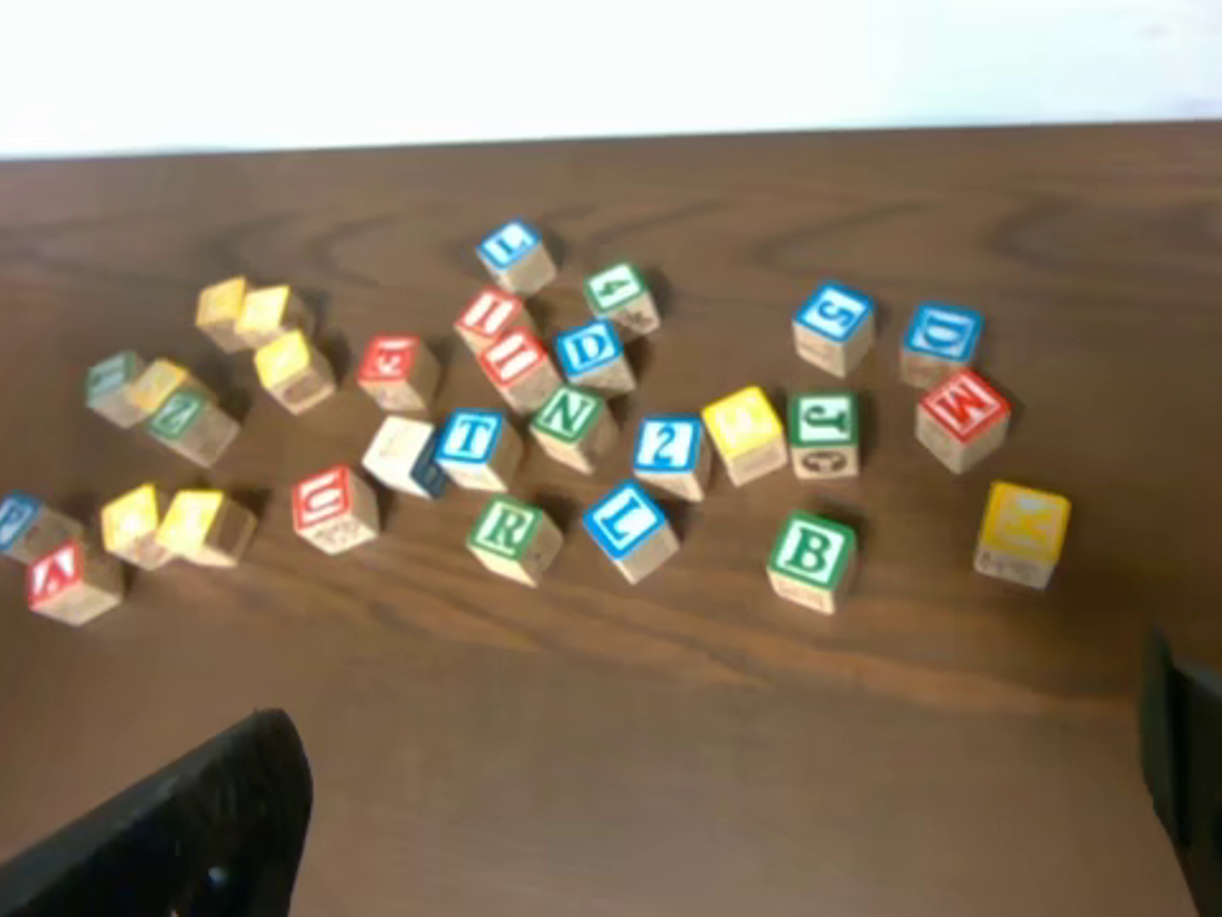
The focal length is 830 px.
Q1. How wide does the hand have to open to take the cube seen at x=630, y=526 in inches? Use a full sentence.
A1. The width of the cube seen at x=630, y=526 is 1.2in.

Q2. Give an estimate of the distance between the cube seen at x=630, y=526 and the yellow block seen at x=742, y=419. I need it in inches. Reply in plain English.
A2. Straight-line distance, the cube seen at x=630, y=526 to the yellow block seen at x=742, y=419: 2.9in.

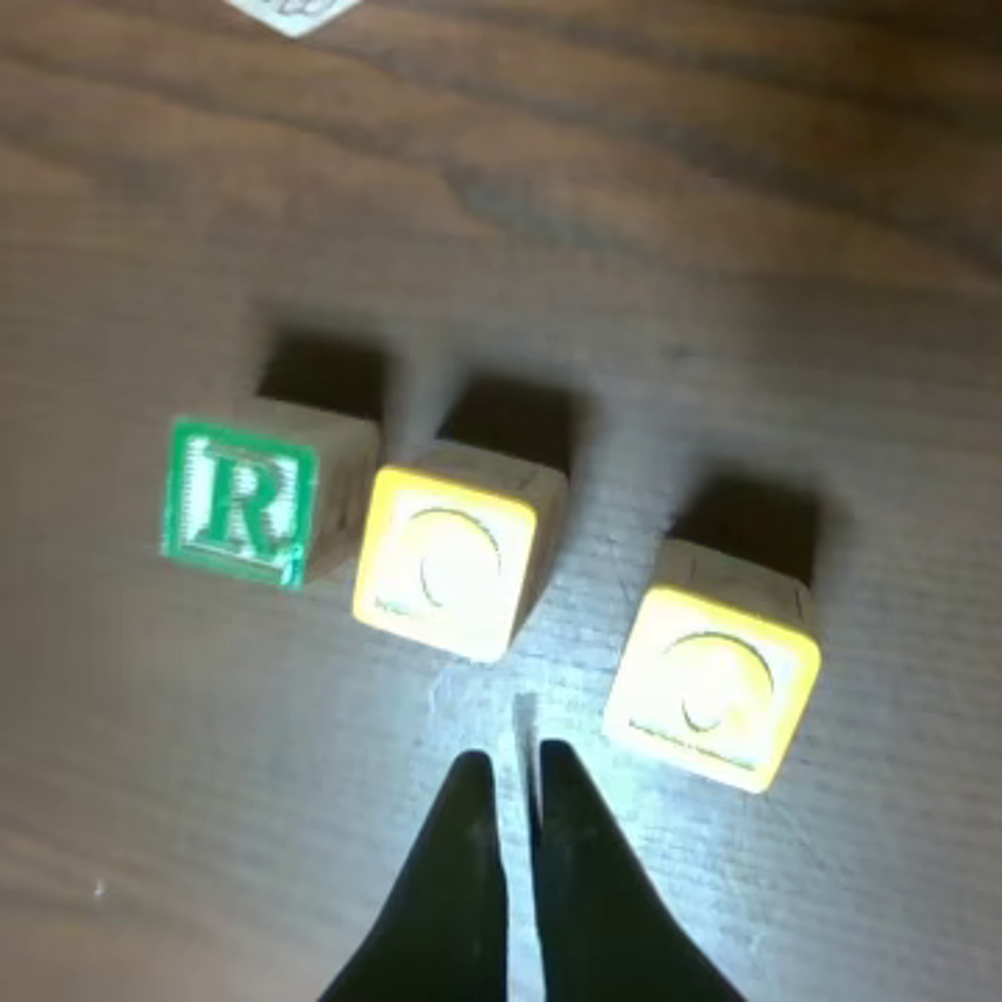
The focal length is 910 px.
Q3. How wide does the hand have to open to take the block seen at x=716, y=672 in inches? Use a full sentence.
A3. The width of the block seen at x=716, y=672 is 1.2in.

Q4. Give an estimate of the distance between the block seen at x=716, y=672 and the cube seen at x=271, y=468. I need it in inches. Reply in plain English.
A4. Straight-line distance, the block seen at x=716, y=672 to the cube seen at x=271, y=468: 3.3in.

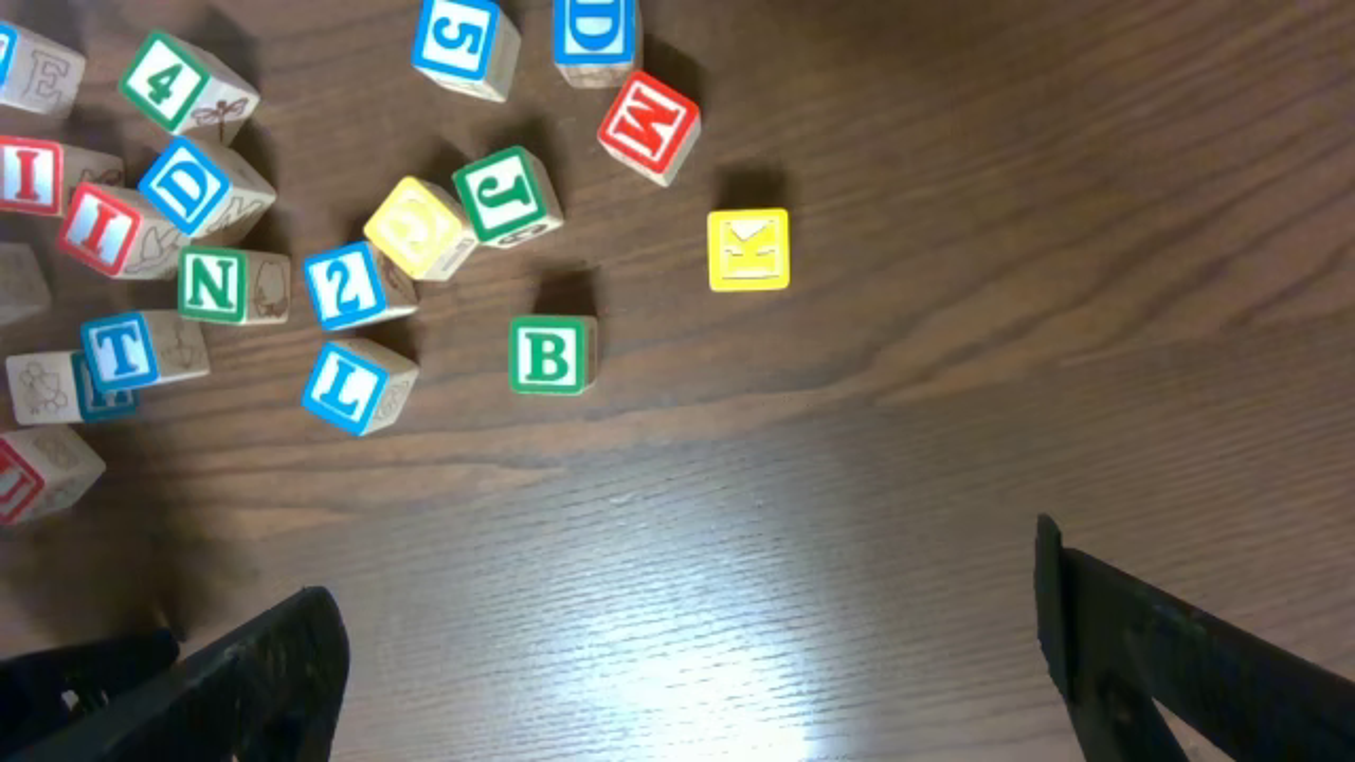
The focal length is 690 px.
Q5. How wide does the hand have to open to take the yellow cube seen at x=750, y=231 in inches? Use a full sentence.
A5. The width of the yellow cube seen at x=750, y=231 is 1.2in.

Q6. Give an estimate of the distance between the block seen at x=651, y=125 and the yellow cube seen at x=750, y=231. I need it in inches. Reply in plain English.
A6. Straight-line distance, the block seen at x=651, y=125 to the yellow cube seen at x=750, y=231: 2.2in.

